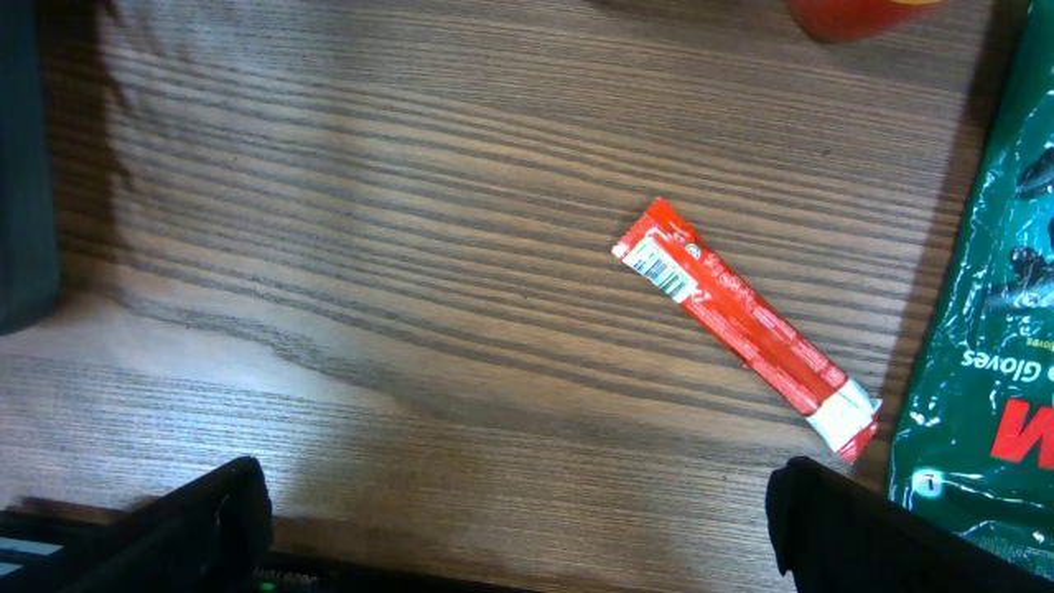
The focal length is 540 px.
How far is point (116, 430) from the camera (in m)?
0.263
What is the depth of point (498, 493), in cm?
26.4
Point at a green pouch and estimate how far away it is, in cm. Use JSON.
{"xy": [972, 463], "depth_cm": 24.7}
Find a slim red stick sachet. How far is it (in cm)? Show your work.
Location: (664, 249)
Opposite edges: (636, 224), (872, 435)
Size in the image = √((872 - 636)² + (435 - 224)²) = 317 px
Real size ≈ 14.8 cm
Distance = focal length · real size / size in the image = 540 · 14.8 / 317 = 25.2 cm
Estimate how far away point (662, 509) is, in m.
0.264
